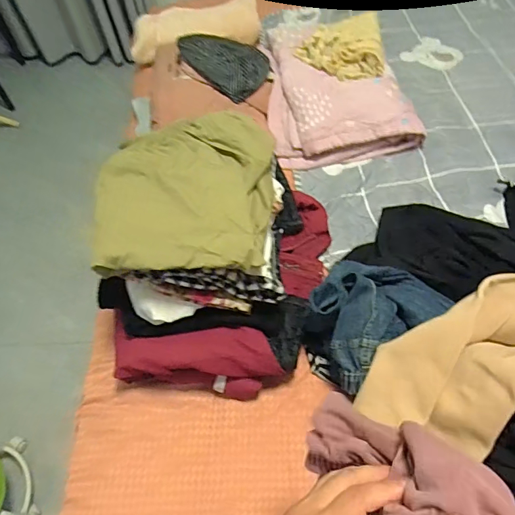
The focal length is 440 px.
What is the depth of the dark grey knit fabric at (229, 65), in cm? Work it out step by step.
Endpoints: (182, 37), (252, 95)
Real span ≈ 22.2 cm
Span in pixels = √((252 − 182)² + (95 − 37)²) = 91 px
Distance from the camera = focal length × real span ÷ span in pixels = 440 × 22.2 ÷ 91 = 107.3 cm
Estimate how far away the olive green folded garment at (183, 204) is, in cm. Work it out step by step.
Endpoints: (95, 193), (273, 193)
Real span ≈ 28.8 cm
Span in pixels = 273 − 95 = 178 px
Distance from the camera = focal length × real span ÷ span in pixels = 440 × 28.8 ÷ 178 = 71.2 cm
